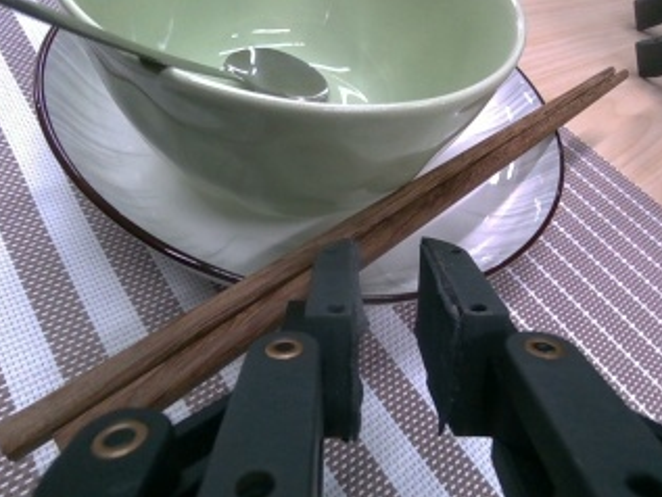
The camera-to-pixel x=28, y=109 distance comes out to 17.0 centimeters.
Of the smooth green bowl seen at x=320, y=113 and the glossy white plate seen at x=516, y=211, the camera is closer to the smooth green bowl.
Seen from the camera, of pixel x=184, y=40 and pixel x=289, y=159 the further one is pixel x=184, y=40.
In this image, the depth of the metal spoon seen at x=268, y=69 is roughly 16.9 centimeters.
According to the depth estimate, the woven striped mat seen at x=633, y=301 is 17.0 centimeters from the camera.
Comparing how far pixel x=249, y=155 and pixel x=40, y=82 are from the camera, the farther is pixel x=40, y=82.
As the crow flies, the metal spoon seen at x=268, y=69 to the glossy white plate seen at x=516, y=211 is 10.4 centimeters.
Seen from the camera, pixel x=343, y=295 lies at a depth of 7.8 centimeters.
